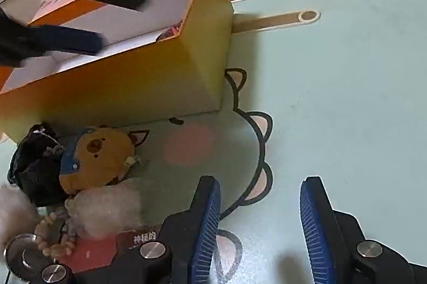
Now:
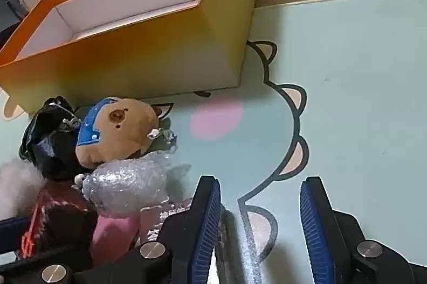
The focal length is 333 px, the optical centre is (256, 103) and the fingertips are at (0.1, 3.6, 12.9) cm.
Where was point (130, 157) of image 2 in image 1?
[108, 184]
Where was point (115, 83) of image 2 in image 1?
[94, 113]
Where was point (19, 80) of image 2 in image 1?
[4, 111]
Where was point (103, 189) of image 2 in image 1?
[84, 213]
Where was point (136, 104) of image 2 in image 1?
[113, 133]
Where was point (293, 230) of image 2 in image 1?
[258, 251]
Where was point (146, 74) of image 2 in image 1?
[126, 102]
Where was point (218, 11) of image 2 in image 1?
[197, 38]
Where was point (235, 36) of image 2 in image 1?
[214, 62]
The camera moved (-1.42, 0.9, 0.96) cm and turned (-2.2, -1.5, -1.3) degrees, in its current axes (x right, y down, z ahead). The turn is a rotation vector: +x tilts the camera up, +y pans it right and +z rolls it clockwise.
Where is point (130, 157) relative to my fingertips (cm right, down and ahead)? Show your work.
Match in image 1: (108, 184)
Lens distortion: too large to triangulate
Depth by eye ≈ 18.5 cm
Right of the camera ≈ -7.5 cm
Down from the camera ≈ 3.2 cm
Offset = (right, down, depth) − fingertips = (-7.5, 3.2, 18.5) − (0.1, 3.6, 12.9) = (-7.6, -0.4, 5.6) cm
If I closed now, would that point be between the fingertips? no
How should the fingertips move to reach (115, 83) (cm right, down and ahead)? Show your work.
Match in image 1: (94, 113)
Lens distortion: noticeable, but triangulation still works here
Without the rotation = (94, 113) rotated by (2.2, 1.5, 1.3) degrees = (105, 97)
Shift in y = 97 − 83 = 14 px
Pixels from centre = 97 − 103 = -6 px
Depth = (focal length × move down − pixels from centre × move ahead) ÷ shift = (333 × 0.9 − (-6) × 0.96) ÷ 14 = (299.7 − (-5.76)) ÷ 14 = 305.46 ÷ 14 = 21.8 cm
Right of the camera ≈ -9.9 cm
Down from the camera ≈ -1.4 cm
Offset = (right, down, depth) − fingertips = (-9.9, -1.4, 21.8) − (0.1, 3.6, 12.9) = (-10.0, -5.0, 8.9) cm
If I closed now, would that point be between the fingertips? no
